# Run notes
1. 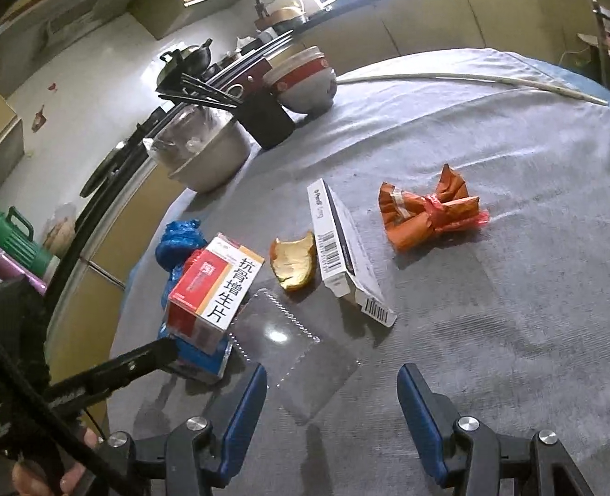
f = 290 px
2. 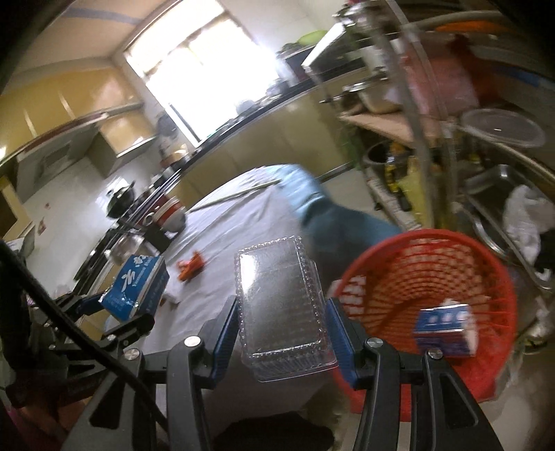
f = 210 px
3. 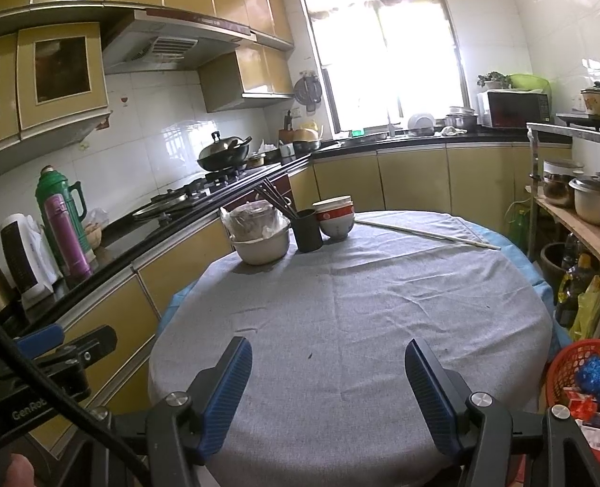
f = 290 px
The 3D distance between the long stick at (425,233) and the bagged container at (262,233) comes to 0.442 m.
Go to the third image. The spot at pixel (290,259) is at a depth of 0.804 m.
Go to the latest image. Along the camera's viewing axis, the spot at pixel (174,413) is 0.072 m out.
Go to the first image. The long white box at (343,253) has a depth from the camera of 0.167 m.
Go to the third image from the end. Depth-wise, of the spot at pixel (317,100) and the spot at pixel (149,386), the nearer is the spot at pixel (149,386).
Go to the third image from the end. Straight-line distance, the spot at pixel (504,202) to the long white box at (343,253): 0.128 m.
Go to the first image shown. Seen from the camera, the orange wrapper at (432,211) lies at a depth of 0.175 m.
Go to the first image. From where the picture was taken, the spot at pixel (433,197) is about 0.178 m away.
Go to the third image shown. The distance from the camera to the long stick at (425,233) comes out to 0.738 m.
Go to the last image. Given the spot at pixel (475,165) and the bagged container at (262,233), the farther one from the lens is the spot at pixel (475,165).
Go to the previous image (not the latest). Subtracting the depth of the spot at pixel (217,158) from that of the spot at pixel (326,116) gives -0.218 m.
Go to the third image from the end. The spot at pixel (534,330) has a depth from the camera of 0.112 m.
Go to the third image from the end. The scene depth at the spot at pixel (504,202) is 0.171 m.
